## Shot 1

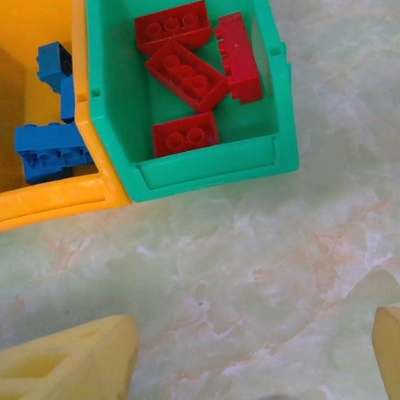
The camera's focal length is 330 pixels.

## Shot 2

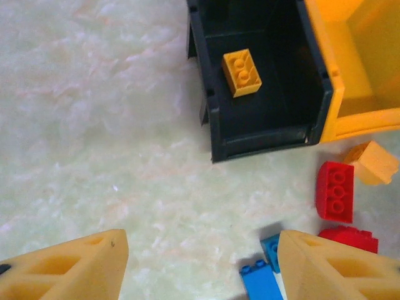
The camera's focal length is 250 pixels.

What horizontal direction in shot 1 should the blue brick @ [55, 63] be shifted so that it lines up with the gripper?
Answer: right
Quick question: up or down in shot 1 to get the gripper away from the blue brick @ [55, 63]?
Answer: down
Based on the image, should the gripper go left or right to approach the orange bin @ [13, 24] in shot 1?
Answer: left
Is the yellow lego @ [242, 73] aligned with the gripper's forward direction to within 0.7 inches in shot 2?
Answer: No.
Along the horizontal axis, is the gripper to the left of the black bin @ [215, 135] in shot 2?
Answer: Yes.
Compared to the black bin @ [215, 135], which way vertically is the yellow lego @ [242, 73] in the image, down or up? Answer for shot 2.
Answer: up
